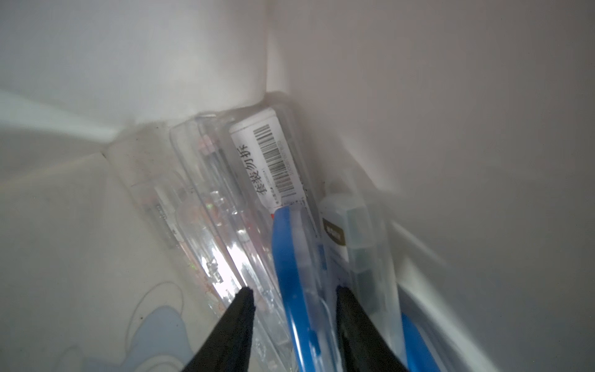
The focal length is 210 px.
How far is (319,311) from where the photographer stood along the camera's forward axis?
8.6cm

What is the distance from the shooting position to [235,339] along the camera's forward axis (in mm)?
68

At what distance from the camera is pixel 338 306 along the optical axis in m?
0.091

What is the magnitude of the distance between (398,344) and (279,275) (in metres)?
0.060

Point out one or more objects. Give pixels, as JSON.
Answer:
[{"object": "frosted box", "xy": [363, 244]}]

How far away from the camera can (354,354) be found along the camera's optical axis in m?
0.070

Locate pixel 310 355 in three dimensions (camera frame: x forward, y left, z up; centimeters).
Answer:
(8.0, -0.6, -6.2)

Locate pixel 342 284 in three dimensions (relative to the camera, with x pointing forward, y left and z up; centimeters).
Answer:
(9.7, -2.2, -4.4)

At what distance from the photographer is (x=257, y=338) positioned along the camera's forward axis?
0.517 ft

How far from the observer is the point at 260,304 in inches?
5.94

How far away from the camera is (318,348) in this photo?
0.269 feet

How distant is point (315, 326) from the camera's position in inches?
3.27
